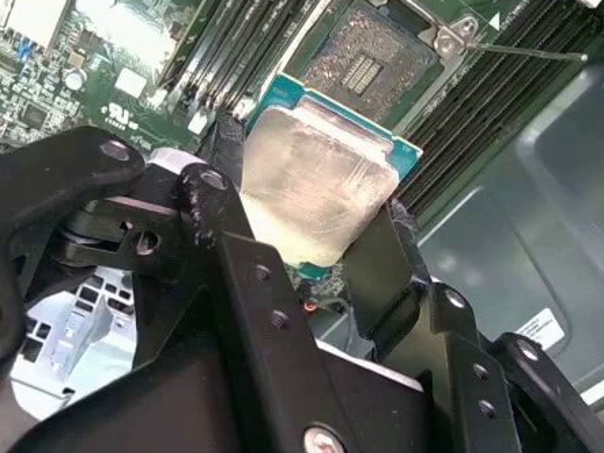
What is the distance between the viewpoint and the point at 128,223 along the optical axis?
0.333ft

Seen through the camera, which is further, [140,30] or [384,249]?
[140,30]

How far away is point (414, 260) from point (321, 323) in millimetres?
251

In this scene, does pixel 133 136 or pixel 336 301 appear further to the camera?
pixel 336 301

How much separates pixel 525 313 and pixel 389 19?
14.6 cm

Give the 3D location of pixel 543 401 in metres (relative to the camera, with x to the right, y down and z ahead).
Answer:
(0.045, 0.033, 0.104)

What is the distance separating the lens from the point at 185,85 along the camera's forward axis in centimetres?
26.7

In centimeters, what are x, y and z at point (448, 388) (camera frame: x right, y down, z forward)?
(2.4, 2.6, 8.9)

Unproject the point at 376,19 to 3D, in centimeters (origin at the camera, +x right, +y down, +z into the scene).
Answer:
(3.5, -9.7, 25.3)

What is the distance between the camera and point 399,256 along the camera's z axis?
13.5 centimetres

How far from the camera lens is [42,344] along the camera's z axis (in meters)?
0.293

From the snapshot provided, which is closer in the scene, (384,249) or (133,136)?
(384,249)

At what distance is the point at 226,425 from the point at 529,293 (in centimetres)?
20.5

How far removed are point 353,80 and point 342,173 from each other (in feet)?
0.463

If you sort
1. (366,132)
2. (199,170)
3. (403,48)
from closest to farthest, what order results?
(199,170) → (366,132) → (403,48)

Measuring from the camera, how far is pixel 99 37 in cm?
25.5

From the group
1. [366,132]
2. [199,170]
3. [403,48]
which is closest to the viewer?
[199,170]

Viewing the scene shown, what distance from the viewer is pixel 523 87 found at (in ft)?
0.910

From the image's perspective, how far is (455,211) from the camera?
12.33 inches

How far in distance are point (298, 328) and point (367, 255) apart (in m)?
0.071

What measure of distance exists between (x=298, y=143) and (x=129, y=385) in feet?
0.280

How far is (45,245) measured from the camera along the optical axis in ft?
0.315

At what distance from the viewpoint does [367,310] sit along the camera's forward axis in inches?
5.38
